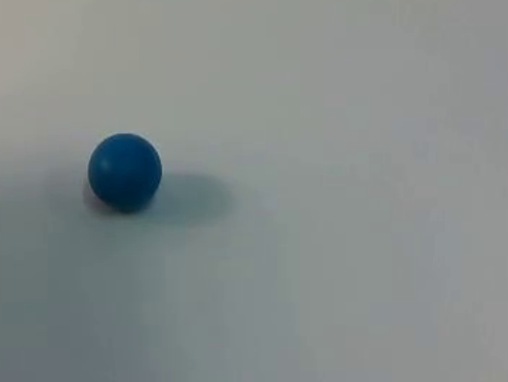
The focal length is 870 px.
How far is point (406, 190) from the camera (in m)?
0.512
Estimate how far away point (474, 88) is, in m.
0.570
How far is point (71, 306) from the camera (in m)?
0.455
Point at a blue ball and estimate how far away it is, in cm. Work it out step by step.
Position in the image: (122, 173)
Opposite edges: (124, 134), (124, 213)
Size in pixels = 213 - 134 = 79 px
True size ~ 4.3 cm
Depth = focal length * true size / size in pixels = 870 * 4.3 / 79 = 47.4 cm
